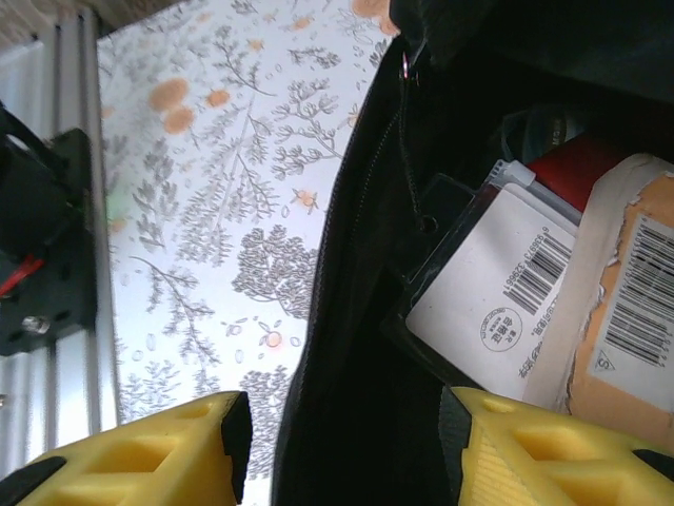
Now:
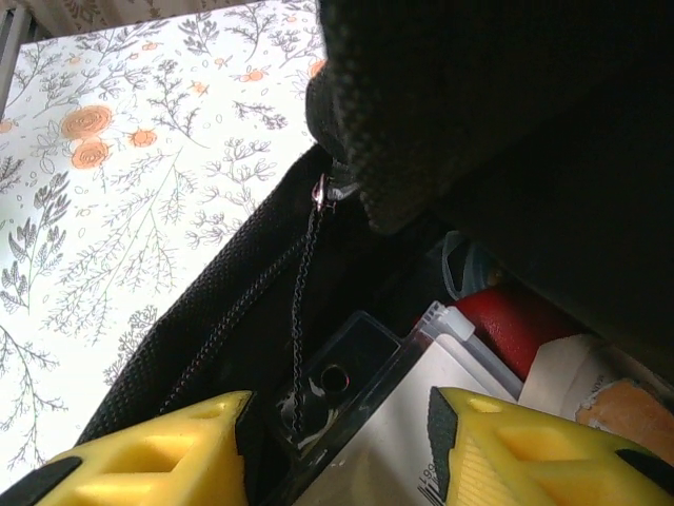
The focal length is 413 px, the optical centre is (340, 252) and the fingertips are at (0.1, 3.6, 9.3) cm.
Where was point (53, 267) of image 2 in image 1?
[172, 213]
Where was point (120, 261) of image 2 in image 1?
[224, 200]
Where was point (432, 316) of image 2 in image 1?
[498, 171]
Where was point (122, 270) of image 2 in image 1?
[227, 206]
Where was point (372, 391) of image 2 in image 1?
[457, 230]
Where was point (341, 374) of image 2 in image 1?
[432, 221]
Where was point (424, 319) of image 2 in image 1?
[492, 174]
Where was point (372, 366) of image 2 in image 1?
[454, 212]
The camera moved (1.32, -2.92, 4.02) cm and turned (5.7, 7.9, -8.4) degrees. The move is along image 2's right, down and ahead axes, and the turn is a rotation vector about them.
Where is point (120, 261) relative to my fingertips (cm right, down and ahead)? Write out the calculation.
In image 1: (224, 200)
Lens distortion: small
With the camera's turn undone = (224, 200) rotated by (-5.7, -7.9, 8.4) degrees = (168, 219)
Disparity in x = 168 − 120 = 48 px
Pixels from centre = 168 − 340 = -172 px
Depth = (focal length × move right − pixels from centre × move ahead) ÷ disparity = (413 × 1.32 − (-172) × 4.02) ÷ 48 = (545.16 − (-691.44)) ÷ 48 = 1236.6 ÷ 48 = 25.8 cm
Right of the camera ≈ -13.9 cm
Down from the camera ≈ 0.6 cm
Offset = (right, down, depth) − fingertips = (-13.9, 0.6, 25.8) − (0.1, 3.6, 9.3) = (-14.0, -3.0, 16.5) cm
Would the fingertips close on that exact spot? no
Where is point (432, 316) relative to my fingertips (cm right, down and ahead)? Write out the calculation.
In image 1: (498, 171)
Lens distortion: small
With the camera's turn undone = (498, 171) rotated by (-5.7, -7.9, 8.4) degrees = (441, 234)
Disparity in y = 234 − 316 = -82 px
Pixels from centre = 234 − 252 = -18 px
Depth = (focal length × move down − pixels from centre × move ahead) ÷ disparity = (413 × (-2.92) − (-18) × 4.02) ÷ (-82) = (-1205.96 − (-72.36)) ÷ (-82) = -1133.6 ÷ (-82) = 13.8 cm
Right of the camera = (x − centre x) × depth ÷ focal length = (432 − 340) × 13.8 ÷ 413 = 3.1 cm
Down from the camera = (y − centre y) × depth ÷ focal length = (316 − 252) × 13.8 ÷ 413 = 2.1 cm
Offset = (right, down, depth) − fingertips = (3.1, 2.1, 13.8) − (0.1, 3.6, 9.3) = (3.0, -1.5, 4.5) cm
Would the fingertips close on that exact spot? no
